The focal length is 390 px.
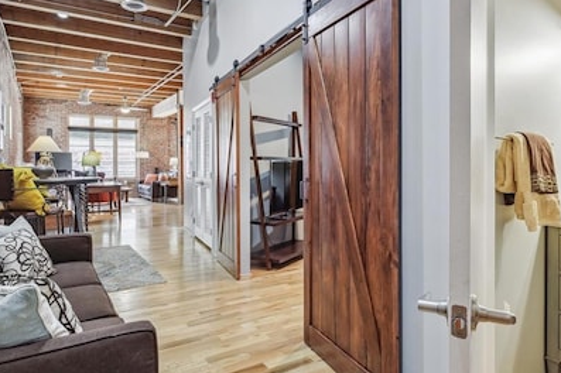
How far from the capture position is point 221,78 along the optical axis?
4711 millimetres

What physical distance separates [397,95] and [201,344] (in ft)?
6.77

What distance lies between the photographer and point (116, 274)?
4.44m

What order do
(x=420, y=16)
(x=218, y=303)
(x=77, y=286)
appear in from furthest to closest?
(x=218, y=303), (x=77, y=286), (x=420, y=16)

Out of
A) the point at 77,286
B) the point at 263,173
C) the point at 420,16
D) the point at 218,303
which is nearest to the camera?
the point at 420,16

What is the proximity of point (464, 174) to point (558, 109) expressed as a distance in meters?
2.04

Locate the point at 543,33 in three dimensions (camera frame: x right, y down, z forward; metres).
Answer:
(1.46, -0.85, 2.05)

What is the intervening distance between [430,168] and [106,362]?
1.40 m

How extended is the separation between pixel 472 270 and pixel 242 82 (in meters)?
3.69

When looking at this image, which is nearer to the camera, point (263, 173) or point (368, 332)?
point (368, 332)

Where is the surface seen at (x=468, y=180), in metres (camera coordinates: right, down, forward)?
(0.34, -0.01, 0.68)

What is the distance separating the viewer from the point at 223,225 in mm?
4733

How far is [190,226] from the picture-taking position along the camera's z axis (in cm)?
692

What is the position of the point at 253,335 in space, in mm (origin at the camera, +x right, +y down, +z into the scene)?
(-178, 1054, 2845)

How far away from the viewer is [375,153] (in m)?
1.92

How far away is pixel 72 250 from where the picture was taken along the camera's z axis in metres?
3.16

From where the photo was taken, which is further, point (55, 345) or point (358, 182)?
point (358, 182)

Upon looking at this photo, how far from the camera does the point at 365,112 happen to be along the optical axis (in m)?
2.00

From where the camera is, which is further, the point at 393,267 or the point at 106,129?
the point at 106,129

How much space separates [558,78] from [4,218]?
15.5ft

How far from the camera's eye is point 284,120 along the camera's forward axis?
5.49 m

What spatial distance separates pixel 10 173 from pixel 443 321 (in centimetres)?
372

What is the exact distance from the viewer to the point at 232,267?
436cm
